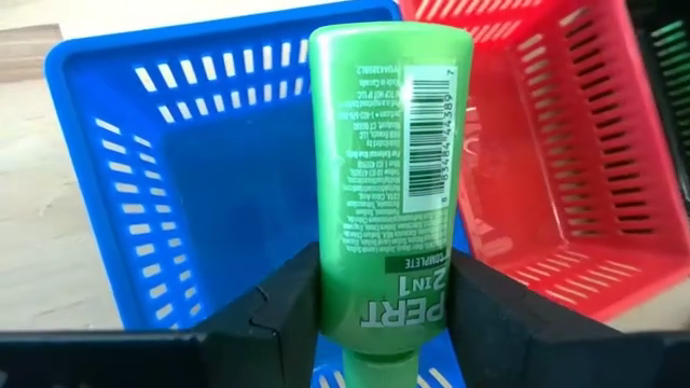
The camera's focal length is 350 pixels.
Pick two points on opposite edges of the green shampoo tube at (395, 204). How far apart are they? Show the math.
Real size: about 3.2 cm
Edges: (318, 204), (455, 204)
Size in the image = 455 - 318 = 137 px
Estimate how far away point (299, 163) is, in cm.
20.2
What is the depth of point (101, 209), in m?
0.112
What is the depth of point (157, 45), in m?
0.124
